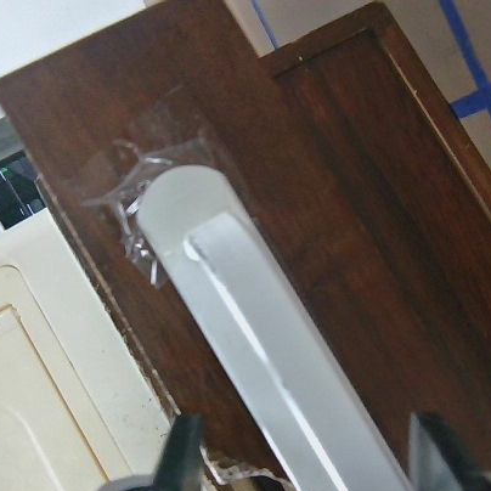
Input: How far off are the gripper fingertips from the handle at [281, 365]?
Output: roughly 0.027 metres
